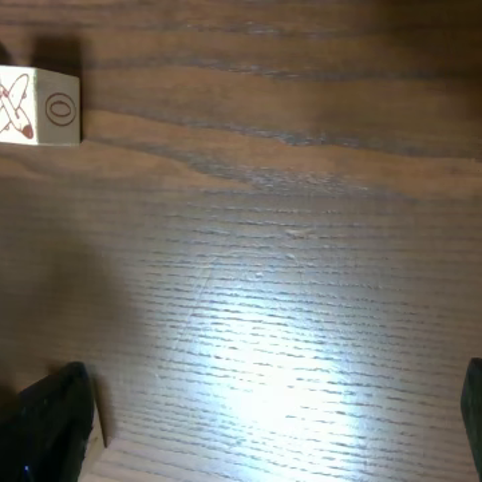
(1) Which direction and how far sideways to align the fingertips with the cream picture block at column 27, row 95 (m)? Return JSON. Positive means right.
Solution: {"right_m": -0.096}
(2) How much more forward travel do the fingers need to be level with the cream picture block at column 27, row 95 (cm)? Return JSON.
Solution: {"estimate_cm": 10.6}
